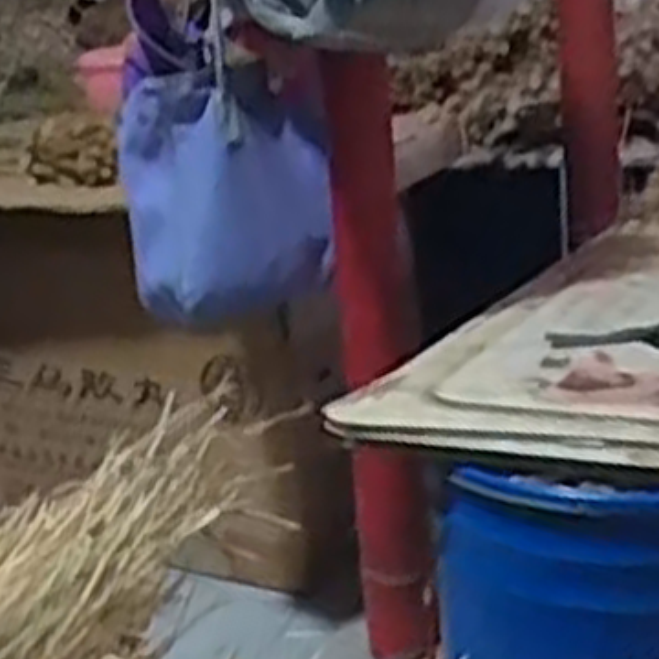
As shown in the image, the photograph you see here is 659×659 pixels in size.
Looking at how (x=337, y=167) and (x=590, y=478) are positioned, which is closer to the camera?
(x=590, y=478)

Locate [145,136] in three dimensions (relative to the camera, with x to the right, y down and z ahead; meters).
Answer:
(-0.207, -0.217, 1.627)

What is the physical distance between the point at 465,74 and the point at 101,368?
860mm

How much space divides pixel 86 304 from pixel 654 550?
1146 mm

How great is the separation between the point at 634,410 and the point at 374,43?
51.8 cm

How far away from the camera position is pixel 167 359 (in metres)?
2.086

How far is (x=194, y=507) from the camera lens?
0.778 metres

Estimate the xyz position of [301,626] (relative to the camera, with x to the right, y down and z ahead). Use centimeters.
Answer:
(-4.0, 41.6, 200.0)

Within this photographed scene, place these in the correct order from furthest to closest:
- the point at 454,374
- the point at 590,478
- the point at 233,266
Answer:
the point at 233,266 → the point at 454,374 → the point at 590,478

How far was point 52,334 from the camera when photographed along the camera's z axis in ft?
6.989

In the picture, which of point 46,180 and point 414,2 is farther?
point 46,180

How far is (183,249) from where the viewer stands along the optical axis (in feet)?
5.334

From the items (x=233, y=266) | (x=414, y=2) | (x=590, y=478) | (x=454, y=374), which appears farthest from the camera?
(x=233, y=266)

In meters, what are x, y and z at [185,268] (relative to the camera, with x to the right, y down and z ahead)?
(-0.162, -0.069, 1.622)

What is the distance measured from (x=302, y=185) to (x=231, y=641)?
2.227 feet

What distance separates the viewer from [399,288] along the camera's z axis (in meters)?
1.860

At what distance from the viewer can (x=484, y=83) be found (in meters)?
2.450

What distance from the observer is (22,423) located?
2183 mm

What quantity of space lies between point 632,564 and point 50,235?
1136 mm

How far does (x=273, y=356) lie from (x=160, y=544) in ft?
3.560

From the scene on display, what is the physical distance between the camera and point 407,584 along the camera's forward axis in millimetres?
1827

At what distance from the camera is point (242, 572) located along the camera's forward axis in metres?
1.995

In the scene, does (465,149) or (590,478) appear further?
(465,149)
